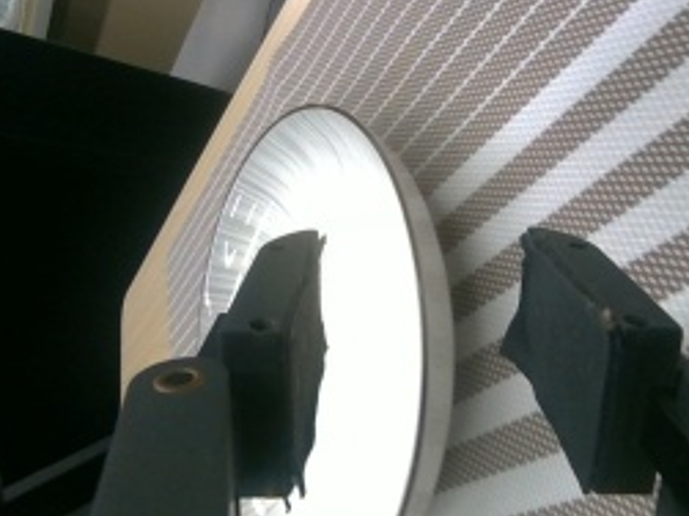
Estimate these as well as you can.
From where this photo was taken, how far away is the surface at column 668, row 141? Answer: roughly 13.4 cm
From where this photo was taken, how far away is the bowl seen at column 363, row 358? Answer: roughly 21.0 cm
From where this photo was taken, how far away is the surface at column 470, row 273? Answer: roughly 18.7 cm
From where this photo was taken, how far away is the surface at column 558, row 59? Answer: roughly 16.3 cm
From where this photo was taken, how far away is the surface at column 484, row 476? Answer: roughly 17.5 cm
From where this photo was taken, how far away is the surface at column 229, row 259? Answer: roughly 30.0 cm
